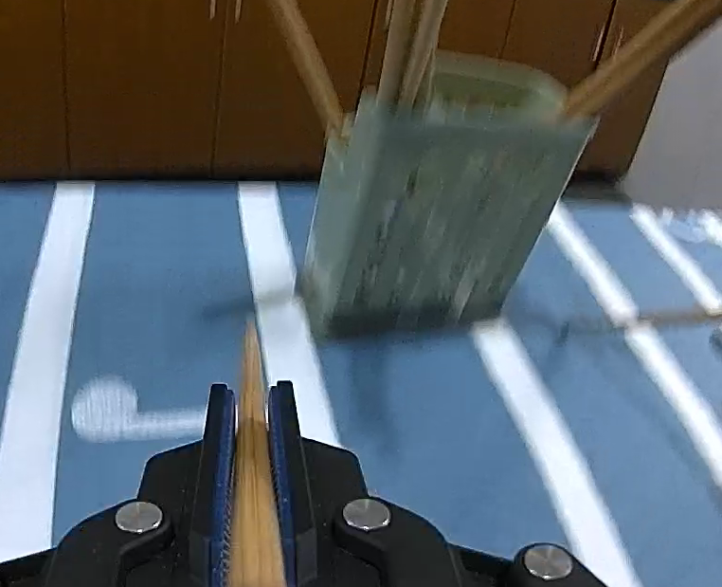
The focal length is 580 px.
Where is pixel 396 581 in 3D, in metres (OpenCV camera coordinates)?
(0.006, 0.035, 0.065)

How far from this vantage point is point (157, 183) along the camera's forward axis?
4.897 feet

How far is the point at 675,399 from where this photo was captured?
1.183 ft

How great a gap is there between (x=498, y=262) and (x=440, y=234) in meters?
0.057

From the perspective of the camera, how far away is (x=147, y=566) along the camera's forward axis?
67mm

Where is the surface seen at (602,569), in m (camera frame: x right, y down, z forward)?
(0.127, 0.138, 0.254)

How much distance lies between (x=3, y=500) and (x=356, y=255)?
0.205 metres

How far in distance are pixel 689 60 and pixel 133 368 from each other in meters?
2.128

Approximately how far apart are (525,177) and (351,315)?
120 millimetres

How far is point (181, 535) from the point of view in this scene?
7.3 centimetres

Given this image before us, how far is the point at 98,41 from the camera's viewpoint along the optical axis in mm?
1169

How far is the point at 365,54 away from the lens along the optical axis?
1443mm

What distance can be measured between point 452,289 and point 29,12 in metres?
1.234

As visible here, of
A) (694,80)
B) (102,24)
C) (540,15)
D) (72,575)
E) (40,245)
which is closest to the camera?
(72,575)

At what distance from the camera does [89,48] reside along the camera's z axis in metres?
1.172

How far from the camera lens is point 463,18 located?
145.6 cm

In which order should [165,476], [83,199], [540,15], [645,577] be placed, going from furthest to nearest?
[540,15] → [83,199] → [645,577] → [165,476]

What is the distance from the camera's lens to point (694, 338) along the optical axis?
42.1 centimetres

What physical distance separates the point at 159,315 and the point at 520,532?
227mm

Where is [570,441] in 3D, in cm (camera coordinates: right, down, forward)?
(12.3, 8.5, 31.5)

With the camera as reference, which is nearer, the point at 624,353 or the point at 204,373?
the point at 204,373

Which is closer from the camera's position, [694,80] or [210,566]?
[210,566]

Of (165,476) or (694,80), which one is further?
(694,80)
